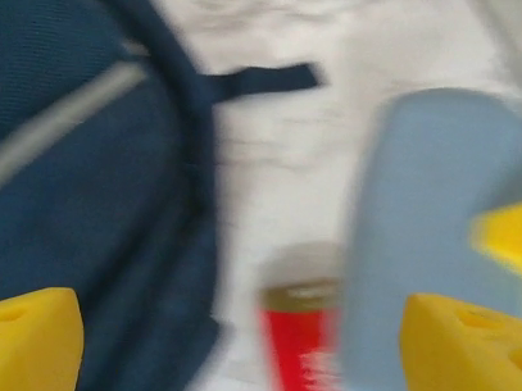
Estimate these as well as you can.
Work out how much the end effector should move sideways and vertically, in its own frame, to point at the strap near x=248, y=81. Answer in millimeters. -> 2 to the right; 63 down
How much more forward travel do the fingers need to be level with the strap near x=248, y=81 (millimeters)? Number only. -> 295
